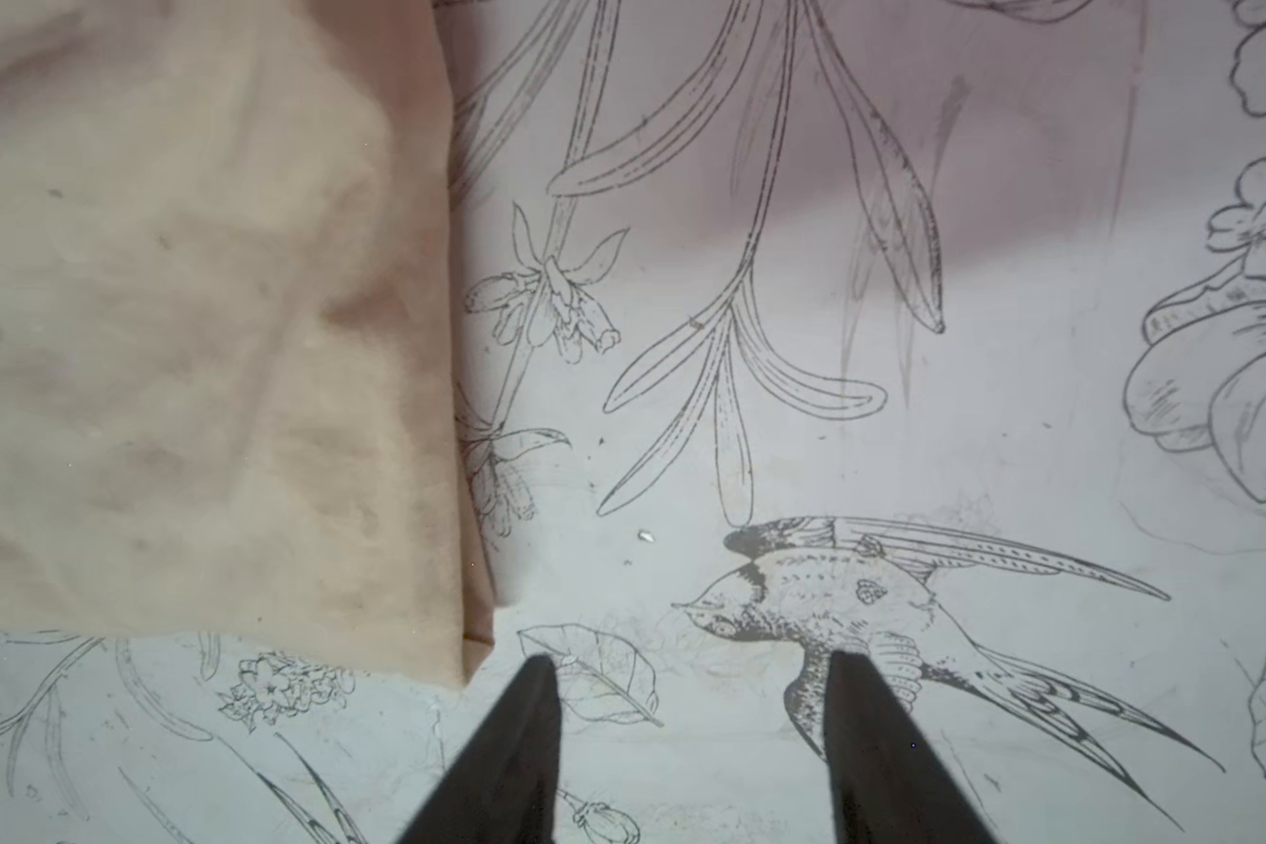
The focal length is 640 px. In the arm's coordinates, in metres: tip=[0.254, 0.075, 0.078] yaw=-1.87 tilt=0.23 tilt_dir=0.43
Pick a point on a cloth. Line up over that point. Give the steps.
Cloth: at (128, 386)
Where the gripper would land: (747, 457)
Error right in the image ~ -0.147 m
Error up in the image ~ 0.018 m
Image right, in the arm's axes = (cos(yaw), sin(yaw)) = (cos(-1.87), sin(-1.87)) = (-0.295, -0.956)
Image up, in the arm's axes = (-sin(yaw), cos(yaw)) = (0.956, -0.295)
Move = error right * image right + error up * image up = -0.147 * (-0.295, -0.956) + 0.018 * (0.956, -0.295) = (0.061, 0.135) m
New position = tip + move = (0.254, 0.075) + (0.061, 0.135) = (0.315, 0.210) m
Length of the move = sqrt(0.061**2 + 0.135**2) = 0.148 m
Already lined up (within 0.02 m)? 0.148 >= 0.02, so no
